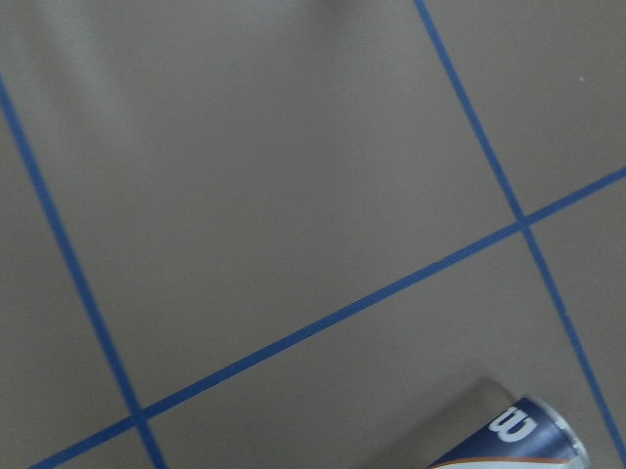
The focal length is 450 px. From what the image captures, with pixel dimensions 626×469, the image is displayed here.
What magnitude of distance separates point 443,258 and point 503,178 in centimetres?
10.4

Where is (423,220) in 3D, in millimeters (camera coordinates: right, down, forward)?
(108, -16, 446)

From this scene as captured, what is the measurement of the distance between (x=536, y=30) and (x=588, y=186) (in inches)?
6.82

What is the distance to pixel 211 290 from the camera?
411 millimetres

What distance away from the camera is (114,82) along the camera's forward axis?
1.351 feet

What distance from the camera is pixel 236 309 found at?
0.413 metres

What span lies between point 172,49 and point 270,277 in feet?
0.757

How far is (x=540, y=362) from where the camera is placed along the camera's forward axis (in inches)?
17.80

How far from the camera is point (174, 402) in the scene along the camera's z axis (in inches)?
15.74

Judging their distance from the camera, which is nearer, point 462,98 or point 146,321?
point 146,321

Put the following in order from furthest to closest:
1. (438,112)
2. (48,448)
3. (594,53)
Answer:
(594,53) > (438,112) > (48,448)

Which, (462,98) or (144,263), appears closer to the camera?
(144,263)

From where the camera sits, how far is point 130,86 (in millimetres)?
414

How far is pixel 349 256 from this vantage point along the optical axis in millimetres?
432

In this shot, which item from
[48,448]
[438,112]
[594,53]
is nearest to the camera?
[48,448]

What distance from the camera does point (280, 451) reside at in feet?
1.345

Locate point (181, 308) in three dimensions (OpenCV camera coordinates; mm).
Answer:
(-118, 64, 406)

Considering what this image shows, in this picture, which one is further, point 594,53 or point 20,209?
point 594,53

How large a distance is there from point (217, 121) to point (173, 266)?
0.140 m

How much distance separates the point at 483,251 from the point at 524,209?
0.063 m

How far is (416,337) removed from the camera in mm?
436

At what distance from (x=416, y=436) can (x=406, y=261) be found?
16.6cm

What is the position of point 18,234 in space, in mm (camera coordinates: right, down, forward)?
(-255, -1, 391)
